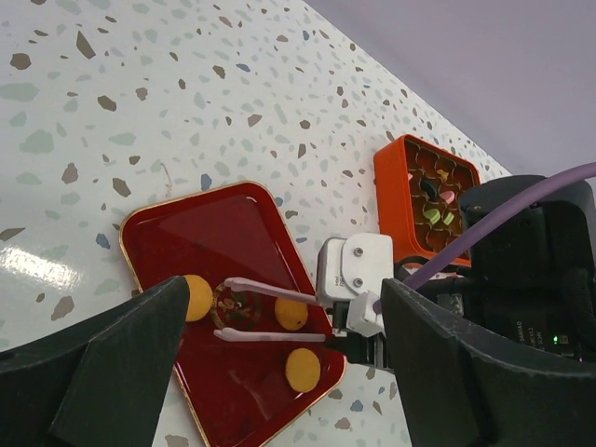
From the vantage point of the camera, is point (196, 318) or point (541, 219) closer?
point (541, 219)

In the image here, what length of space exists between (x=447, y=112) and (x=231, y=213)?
0.55 meters

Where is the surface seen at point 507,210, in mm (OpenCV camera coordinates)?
(93, -7, 165)

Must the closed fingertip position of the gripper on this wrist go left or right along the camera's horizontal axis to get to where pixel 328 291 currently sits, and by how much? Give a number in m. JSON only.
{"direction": "right", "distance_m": 0.023}

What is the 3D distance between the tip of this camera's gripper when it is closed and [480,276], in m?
0.15

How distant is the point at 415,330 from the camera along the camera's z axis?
104mm

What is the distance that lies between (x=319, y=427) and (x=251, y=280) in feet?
0.56

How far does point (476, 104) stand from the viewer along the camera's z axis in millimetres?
722

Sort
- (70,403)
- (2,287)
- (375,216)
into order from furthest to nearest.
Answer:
(375,216), (2,287), (70,403)

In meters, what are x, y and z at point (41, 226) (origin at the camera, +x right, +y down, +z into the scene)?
(-0.218, 0.000, 0.298)

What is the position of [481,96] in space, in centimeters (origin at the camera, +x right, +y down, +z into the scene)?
(34.8, -25.4, 70.3)

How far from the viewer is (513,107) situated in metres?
0.70

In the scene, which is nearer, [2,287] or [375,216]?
[2,287]

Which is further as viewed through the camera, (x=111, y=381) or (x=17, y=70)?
(x=17, y=70)

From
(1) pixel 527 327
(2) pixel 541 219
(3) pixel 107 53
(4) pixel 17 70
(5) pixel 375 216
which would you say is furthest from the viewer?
(5) pixel 375 216

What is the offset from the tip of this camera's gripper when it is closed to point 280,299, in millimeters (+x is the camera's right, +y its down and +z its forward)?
(-17, 54, 241)

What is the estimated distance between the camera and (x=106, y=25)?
1.277 ft

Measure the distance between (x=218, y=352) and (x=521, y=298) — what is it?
0.844 ft

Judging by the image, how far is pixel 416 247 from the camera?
1.519ft

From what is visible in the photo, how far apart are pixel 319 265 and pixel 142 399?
0.14 m

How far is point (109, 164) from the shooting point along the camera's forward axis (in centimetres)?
34.5

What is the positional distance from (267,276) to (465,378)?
1.093ft

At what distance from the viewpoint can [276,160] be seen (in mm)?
457

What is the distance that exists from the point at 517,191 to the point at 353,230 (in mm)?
288

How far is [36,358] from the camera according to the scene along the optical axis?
6.9 centimetres

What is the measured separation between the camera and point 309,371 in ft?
1.23

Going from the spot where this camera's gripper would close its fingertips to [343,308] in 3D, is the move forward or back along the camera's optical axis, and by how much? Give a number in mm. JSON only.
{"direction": "forward", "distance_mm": 69}
